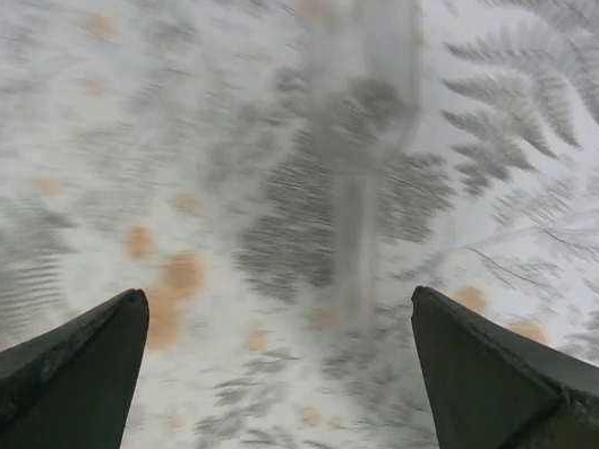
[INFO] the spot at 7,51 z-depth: 13 inches
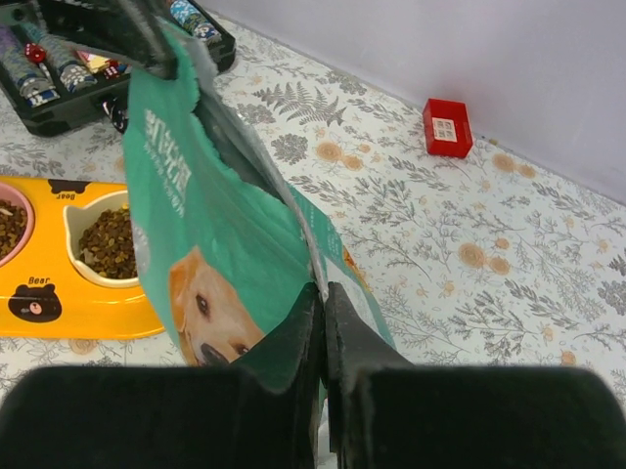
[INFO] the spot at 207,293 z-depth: 8 inches
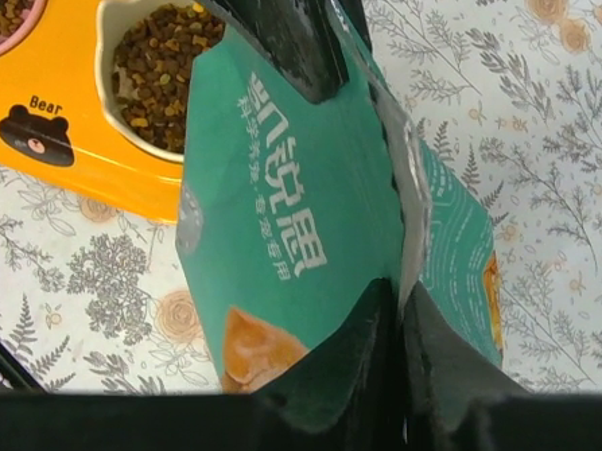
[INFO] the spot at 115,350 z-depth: 19 inches
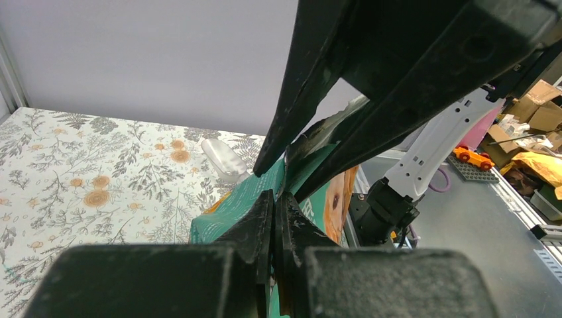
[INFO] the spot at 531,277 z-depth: 24 inches
